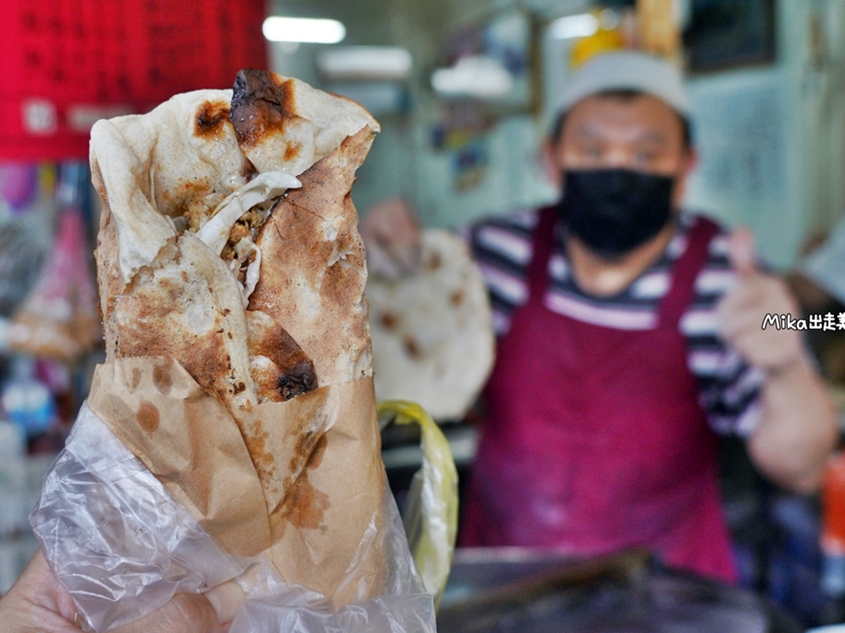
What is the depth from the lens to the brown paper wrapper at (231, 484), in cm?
81.7
